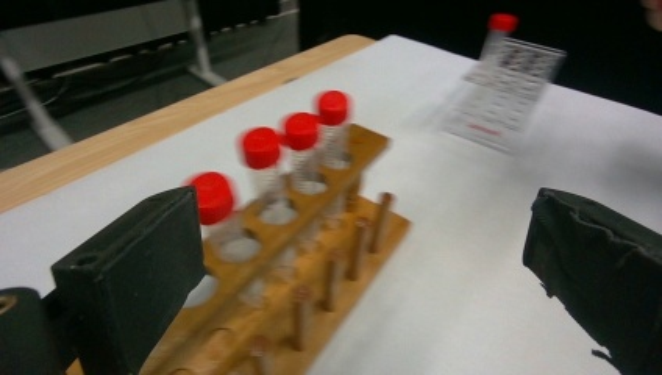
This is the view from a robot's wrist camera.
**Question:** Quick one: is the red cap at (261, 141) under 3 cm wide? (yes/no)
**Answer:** yes

